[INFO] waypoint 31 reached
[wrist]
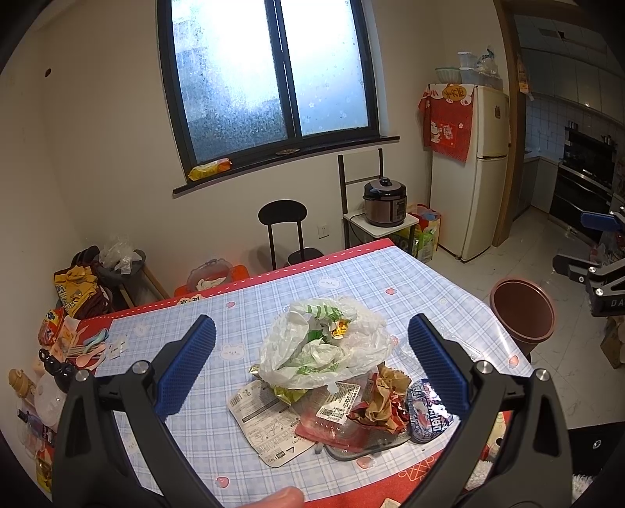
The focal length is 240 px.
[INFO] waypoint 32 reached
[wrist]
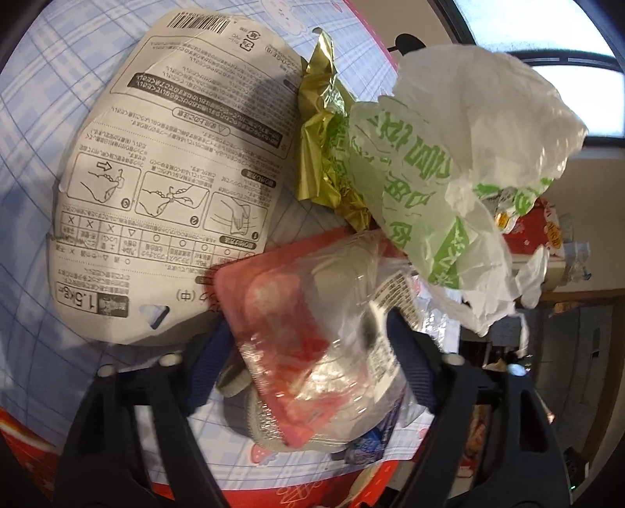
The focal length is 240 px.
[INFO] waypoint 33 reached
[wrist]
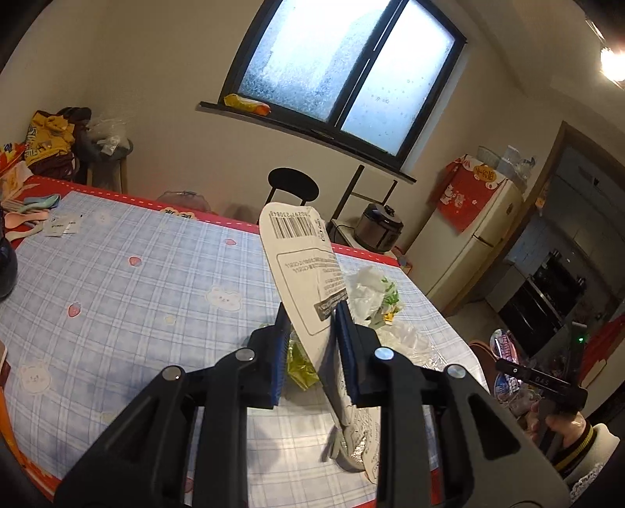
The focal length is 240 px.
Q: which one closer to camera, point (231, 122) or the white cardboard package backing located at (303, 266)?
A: the white cardboard package backing located at (303, 266)
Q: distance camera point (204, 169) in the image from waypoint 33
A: 46.2 in
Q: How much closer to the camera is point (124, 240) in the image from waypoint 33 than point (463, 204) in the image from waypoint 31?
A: 46.5 in
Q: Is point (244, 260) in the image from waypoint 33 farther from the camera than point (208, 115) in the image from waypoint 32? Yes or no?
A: yes
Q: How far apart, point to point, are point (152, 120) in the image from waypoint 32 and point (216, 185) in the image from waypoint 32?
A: 1.9 in
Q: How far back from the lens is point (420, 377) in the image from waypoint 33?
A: 2.6 in
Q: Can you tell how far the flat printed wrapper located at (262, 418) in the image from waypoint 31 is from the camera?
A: 15.2 in
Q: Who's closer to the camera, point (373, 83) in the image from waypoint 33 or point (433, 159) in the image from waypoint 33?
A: point (373, 83) in the image from waypoint 33
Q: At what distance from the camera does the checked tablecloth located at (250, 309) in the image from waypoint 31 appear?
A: 25.6 in
